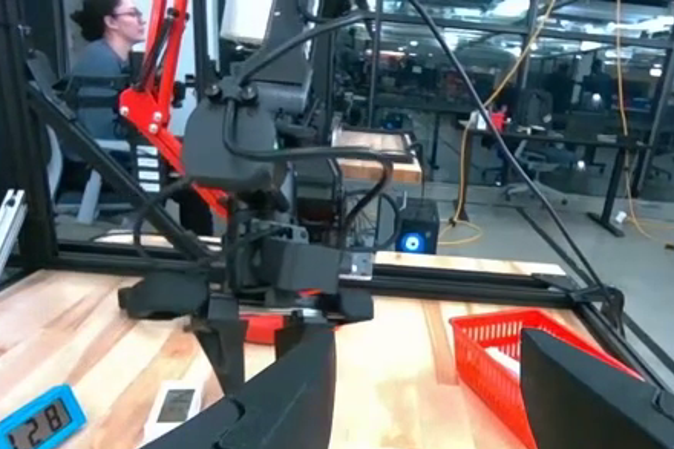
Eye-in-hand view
**Estimate the distance between the fingertips and the red tray at pixel (x=483, y=330). Roughly is fine.**
approximately 415 mm

**Is the separation between the teal digital clock block at pixel (x=23, y=437) and the tool tip below 200 mm? (yes/no)**
no

